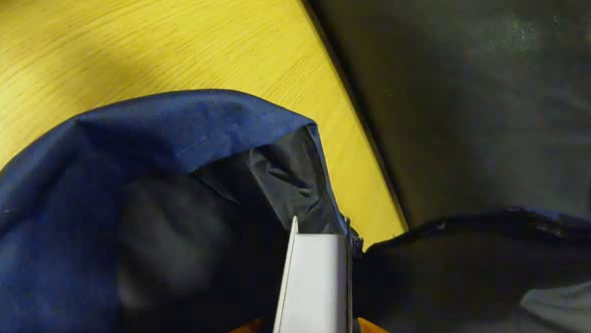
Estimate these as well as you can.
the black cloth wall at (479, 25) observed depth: 24.2cm.
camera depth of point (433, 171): 43.7cm.
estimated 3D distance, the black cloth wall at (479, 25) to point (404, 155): 25.0cm.
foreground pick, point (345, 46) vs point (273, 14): Point (273, 14).
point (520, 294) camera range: 14.2cm.
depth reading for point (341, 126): 39.7cm.
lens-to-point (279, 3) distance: 30.9cm.
